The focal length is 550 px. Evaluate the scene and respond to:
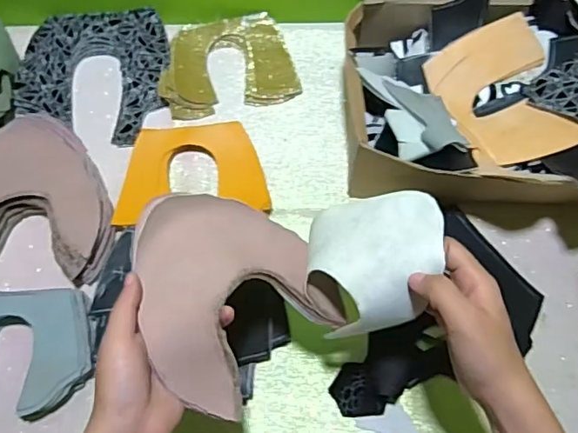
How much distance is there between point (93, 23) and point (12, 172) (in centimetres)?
23.6

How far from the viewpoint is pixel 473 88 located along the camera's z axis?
59.4cm

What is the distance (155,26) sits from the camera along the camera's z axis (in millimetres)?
697

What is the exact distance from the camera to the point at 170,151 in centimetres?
63.5

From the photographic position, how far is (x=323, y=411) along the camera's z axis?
1.747 feet

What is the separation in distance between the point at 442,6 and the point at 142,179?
0.386 m

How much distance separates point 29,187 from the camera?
0.579m

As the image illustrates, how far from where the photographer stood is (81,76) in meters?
0.686

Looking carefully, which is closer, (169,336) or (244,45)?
(169,336)

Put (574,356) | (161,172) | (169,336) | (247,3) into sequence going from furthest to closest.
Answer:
(247,3) → (161,172) → (574,356) → (169,336)

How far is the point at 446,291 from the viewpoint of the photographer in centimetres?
35.1

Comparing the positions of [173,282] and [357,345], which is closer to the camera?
[173,282]

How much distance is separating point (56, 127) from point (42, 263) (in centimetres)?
16.1

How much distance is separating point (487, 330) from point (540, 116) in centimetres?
31.3

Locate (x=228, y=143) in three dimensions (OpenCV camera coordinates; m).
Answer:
(-0.071, -0.085, 0.637)

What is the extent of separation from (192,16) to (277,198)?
27.8 cm

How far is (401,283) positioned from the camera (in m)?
0.384

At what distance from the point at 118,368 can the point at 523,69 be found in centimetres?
50.7

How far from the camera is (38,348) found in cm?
52.8

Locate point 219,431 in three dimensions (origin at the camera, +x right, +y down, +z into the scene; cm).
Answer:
(-6.6, 20.7, 52.3)

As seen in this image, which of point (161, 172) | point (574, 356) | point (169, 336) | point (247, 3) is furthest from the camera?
point (247, 3)

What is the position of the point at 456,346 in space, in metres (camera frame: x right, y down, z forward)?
(0.108, 0.084, 0.349)

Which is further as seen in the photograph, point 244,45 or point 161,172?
point 244,45
